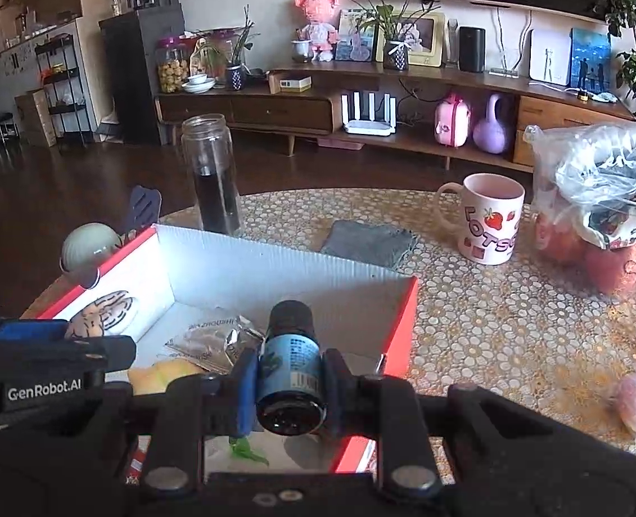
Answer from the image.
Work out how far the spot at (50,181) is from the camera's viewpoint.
2259 millimetres
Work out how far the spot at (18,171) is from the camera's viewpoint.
2531 millimetres
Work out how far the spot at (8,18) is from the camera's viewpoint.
2722 millimetres
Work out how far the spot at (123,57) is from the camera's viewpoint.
2194 millimetres
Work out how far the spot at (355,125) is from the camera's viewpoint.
1967 millimetres
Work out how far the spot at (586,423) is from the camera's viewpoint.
305 millimetres
